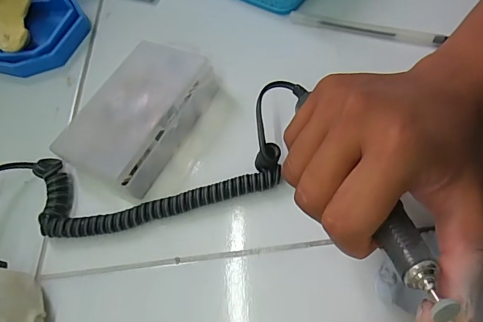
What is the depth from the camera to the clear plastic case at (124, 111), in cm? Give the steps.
Opposite edges: (185, 51), (93, 177)
Actual size across the line of sight ≈ 12.2 cm
Apparent size = √((185 − 93)² + (177 − 51)²) = 156 px
Focal length ≈ 390 px
Depth = focal length × actual size ÷ apparent size = 390 × 12.2 ÷ 156 = 30.5 cm
